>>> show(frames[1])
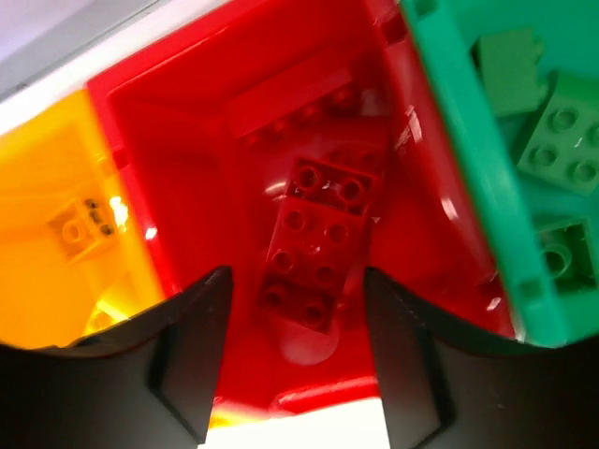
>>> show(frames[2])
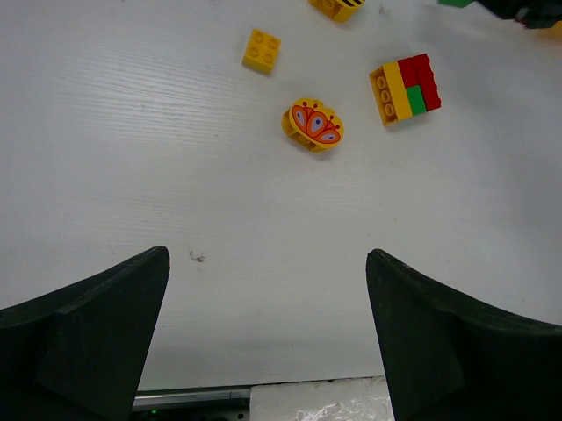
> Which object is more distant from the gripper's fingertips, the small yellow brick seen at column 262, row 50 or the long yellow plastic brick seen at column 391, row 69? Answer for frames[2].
The long yellow plastic brick.
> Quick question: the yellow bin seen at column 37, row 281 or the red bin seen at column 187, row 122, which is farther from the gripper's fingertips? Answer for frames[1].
The yellow bin.
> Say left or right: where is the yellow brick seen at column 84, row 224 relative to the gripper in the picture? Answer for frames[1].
Left.
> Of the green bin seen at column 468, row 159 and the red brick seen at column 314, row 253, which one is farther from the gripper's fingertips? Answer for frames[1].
The green bin.
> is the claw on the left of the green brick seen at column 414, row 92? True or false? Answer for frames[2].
True.
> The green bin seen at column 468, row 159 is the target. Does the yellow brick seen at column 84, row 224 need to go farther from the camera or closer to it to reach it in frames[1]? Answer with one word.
Closer.
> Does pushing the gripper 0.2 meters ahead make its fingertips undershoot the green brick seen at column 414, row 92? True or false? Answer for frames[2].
True.
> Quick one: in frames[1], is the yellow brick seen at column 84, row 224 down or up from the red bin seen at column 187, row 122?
Down.
